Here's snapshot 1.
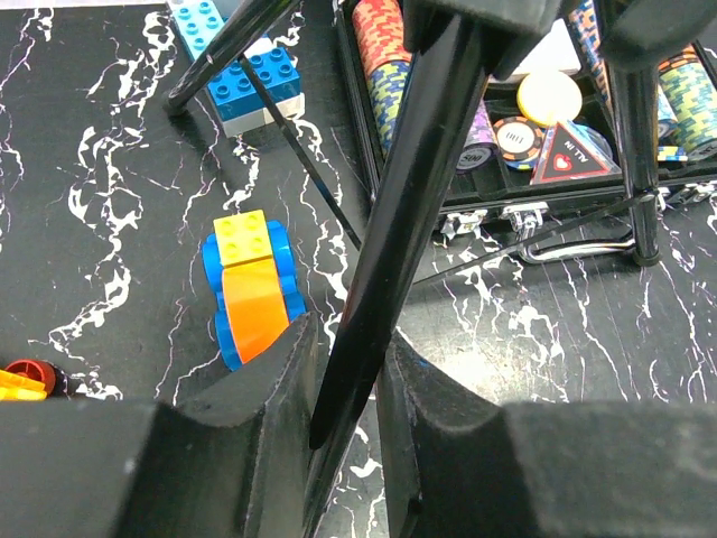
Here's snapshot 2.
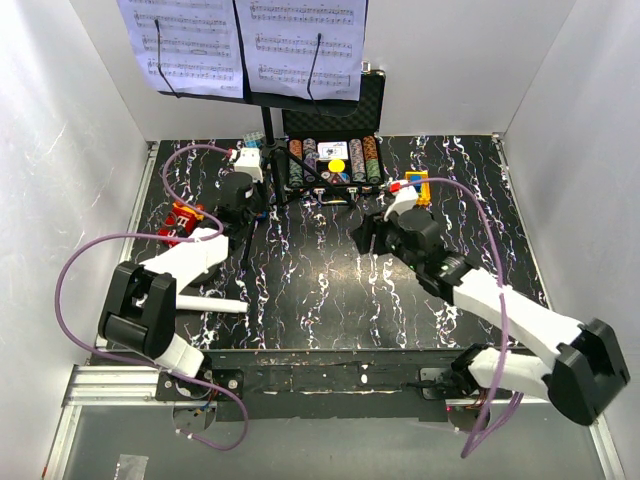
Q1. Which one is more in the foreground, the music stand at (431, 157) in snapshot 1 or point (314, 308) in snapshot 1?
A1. The music stand at (431, 157) in snapshot 1.

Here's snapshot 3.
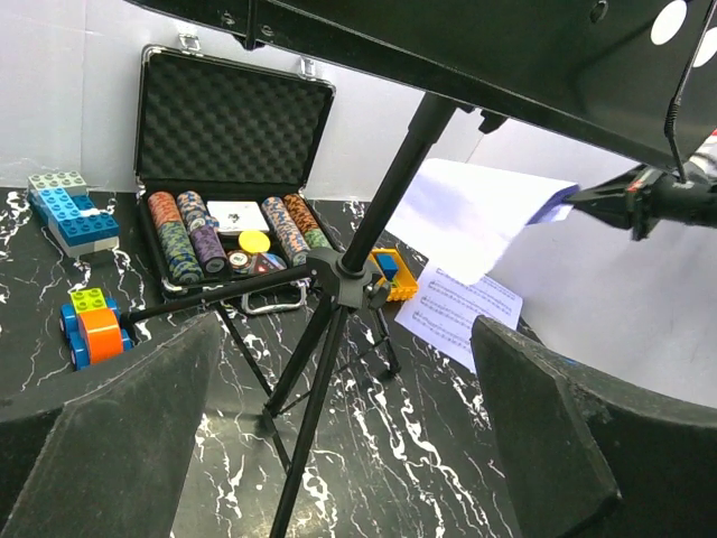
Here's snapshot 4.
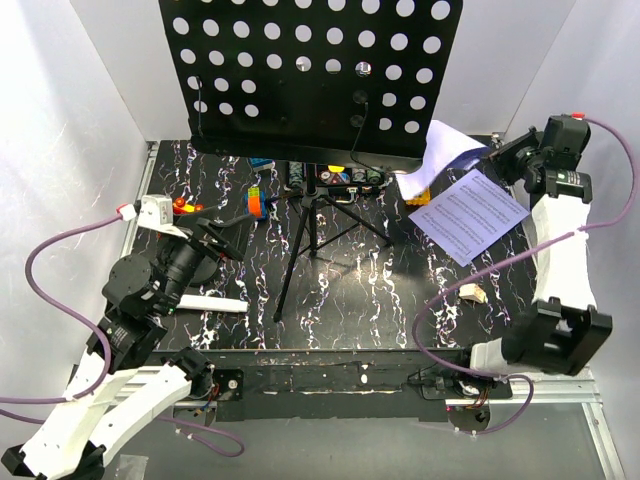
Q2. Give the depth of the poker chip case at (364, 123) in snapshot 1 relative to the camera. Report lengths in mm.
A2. 315 millimeters.

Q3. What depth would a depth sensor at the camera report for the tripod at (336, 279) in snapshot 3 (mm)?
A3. 358 millimeters.

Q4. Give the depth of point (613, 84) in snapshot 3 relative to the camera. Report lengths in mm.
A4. 241 millimeters.

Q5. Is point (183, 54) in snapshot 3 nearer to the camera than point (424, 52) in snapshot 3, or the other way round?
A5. Point (424, 52) in snapshot 3.

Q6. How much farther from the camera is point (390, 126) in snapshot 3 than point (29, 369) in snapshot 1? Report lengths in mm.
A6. 601 millimeters.

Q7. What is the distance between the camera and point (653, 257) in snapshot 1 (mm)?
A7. 323 millimeters.

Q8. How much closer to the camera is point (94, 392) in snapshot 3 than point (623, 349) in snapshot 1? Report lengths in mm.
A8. 227 millimeters.

